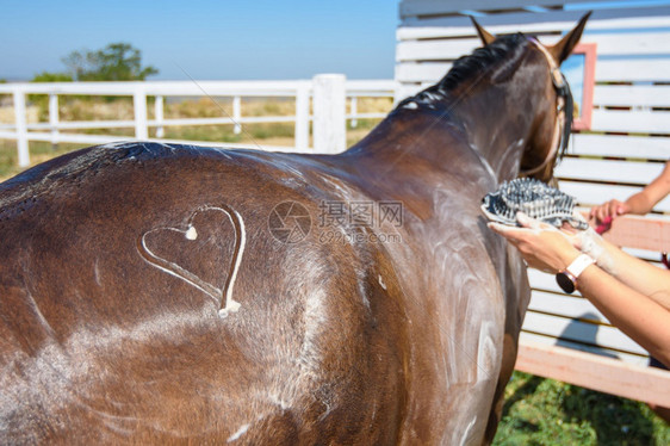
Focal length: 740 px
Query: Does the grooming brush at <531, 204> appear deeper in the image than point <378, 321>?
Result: yep
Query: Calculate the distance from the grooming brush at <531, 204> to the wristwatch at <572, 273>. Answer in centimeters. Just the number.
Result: 13.5
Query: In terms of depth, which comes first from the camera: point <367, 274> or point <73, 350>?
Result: point <73, 350>
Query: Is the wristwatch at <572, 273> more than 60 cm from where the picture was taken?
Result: yep
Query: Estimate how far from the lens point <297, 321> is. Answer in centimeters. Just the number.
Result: 96.4
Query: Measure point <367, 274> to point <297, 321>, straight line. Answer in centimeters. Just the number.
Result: 13.8
